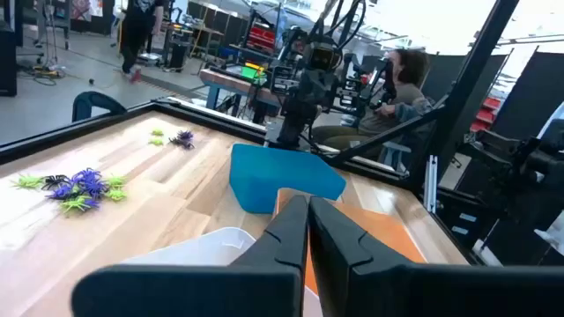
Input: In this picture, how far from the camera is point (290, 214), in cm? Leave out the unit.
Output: 8.5
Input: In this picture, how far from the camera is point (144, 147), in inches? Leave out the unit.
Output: 21.4
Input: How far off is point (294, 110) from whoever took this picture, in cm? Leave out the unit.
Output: 72.5
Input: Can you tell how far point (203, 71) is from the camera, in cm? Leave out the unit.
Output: 176.8
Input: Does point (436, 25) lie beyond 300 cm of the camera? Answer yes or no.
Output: Yes
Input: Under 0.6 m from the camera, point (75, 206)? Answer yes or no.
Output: Yes
